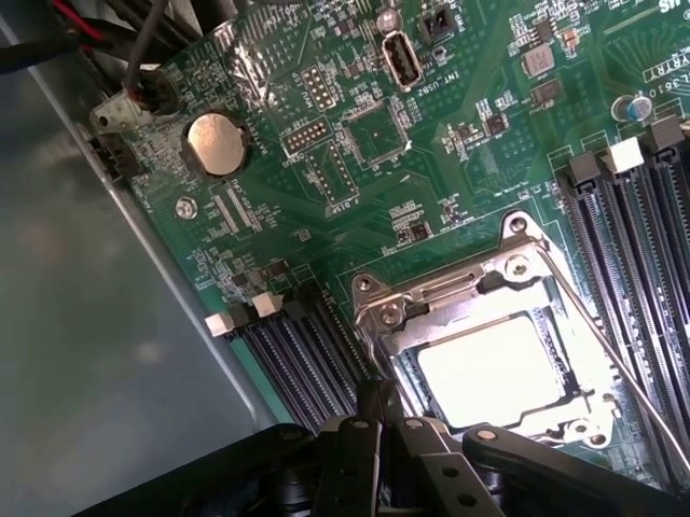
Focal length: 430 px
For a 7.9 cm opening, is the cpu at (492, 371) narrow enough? yep
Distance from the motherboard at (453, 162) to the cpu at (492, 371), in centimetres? 7.5 cm
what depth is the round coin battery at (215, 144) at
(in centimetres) 13.9 cm
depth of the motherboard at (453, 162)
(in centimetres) 13.5 cm
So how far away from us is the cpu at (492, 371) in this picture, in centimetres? 15.1 cm
